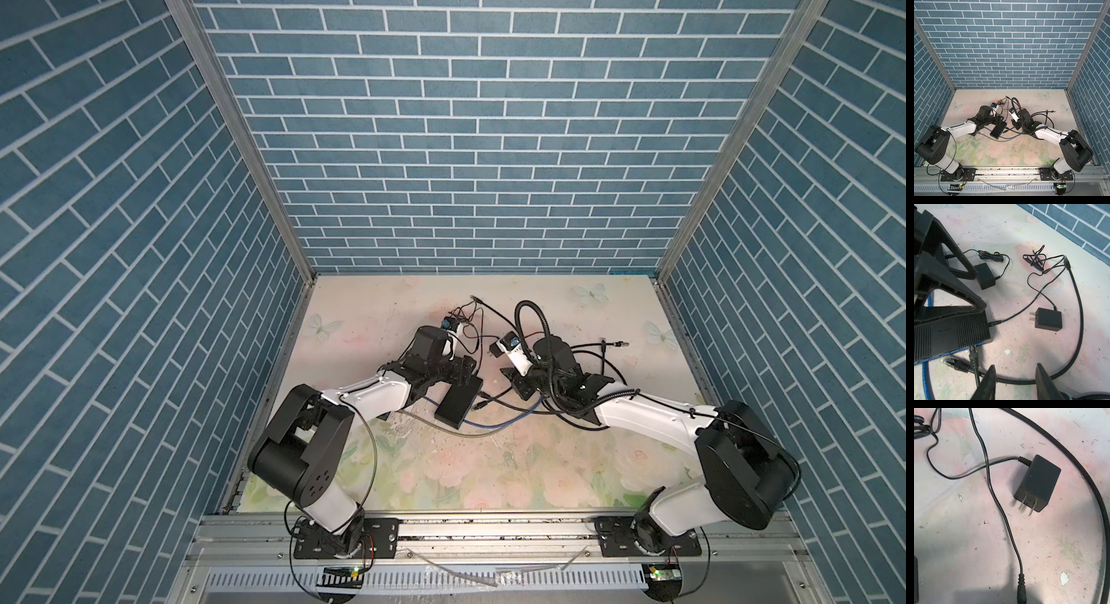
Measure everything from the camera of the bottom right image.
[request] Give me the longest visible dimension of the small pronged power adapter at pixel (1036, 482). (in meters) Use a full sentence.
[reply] Measured along its longest side, the small pronged power adapter at pixel (1036, 482) is about 0.054 meters.
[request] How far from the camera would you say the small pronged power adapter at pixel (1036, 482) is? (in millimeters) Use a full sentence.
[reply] The camera is separated from the small pronged power adapter at pixel (1036, 482) by 197 millimeters.
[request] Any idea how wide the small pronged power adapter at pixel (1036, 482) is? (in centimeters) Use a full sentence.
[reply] Side to side, the width of the small pronged power adapter at pixel (1036, 482) is about 3.4 centimeters.
